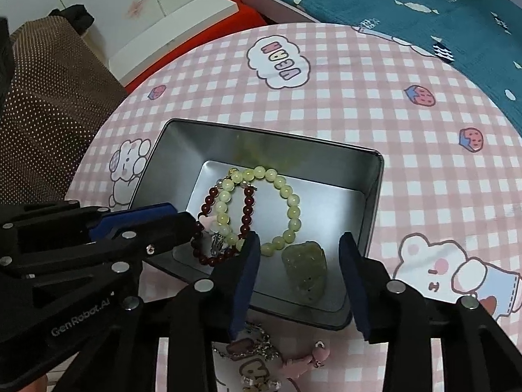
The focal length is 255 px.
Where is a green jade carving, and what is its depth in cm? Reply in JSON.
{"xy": [305, 262], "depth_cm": 17.1}
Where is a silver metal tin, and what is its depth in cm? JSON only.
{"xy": [175, 155], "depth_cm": 17.5}
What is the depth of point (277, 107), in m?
0.24
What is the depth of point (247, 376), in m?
0.14
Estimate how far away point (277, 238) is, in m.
0.18
